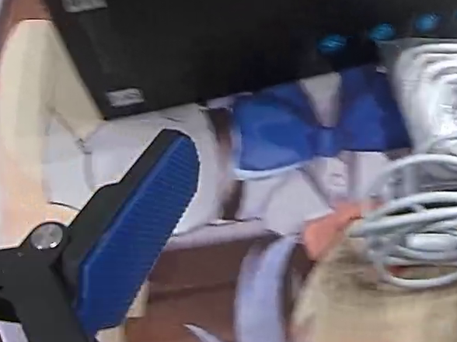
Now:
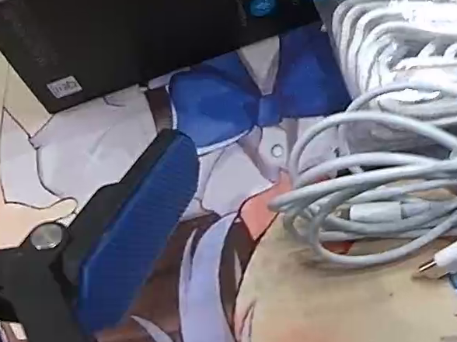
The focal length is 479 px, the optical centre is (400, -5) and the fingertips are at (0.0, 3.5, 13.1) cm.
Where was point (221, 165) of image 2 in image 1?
[282, 188]
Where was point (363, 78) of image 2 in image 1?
[430, 124]
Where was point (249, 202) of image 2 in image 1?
[311, 226]
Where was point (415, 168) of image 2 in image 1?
out of view
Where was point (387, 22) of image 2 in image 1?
[452, 74]
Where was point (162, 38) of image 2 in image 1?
[228, 62]
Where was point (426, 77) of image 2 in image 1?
out of view
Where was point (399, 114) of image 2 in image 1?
out of view
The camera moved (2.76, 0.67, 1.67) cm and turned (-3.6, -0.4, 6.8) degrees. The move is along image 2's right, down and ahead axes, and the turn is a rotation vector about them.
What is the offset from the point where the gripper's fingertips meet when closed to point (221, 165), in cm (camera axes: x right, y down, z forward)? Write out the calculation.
Match in image 1: (282, 188)
Lens distortion: too large to triangulate
Depth ≈ 14.8 cm
Right of the camera ≈ -6.1 cm
Down from the camera ≈ 5.8 cm
From the fingertips = (right, down, depth) − fingertips = (-6.1, 5.8, 14.8) − (0.0, 3.5, 13.1) = (-6.1, 2.3, 1.7) cm
Between the fingers? no
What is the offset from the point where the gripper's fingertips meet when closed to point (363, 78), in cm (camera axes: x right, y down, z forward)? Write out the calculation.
Match in image 1: (430, 124)
Lens distortion: small
Without the rotation = (430, 124) rotated by (3.6, 0.4, -6.8) degrees = (446, 88)
Disparity in x = 446 − 363 = 83 px
Pixels from centre = 446 − 400 = 46 px
Depth = (focal length × move right − pixels from centre × move ahead) ÷ disparity = (479 × 2.76 − 46 × 1.67) ÷ 83 = (1322.04 − 76.82) ÷ 83 = 1245.22 ÷ 83 = 15.0 cm
Right of the camera = (x − centre x) × depth ÷ focal length = (363 − 400) × 15.0 ÷ 479 = -1.2 cm
Down from the camera = (y − centre y) × depth ÷ focal length = (78 − (-5)) × 15.0 ÷ 479 = 2.6 cm
From the fingertips = (right, down, depth) − fingertips = (-1.2, 2.6, 15.0) − (0.0, 3.5, 13.1) = (-1.2, -0.9, 1.9) cm
Between the fingers? no
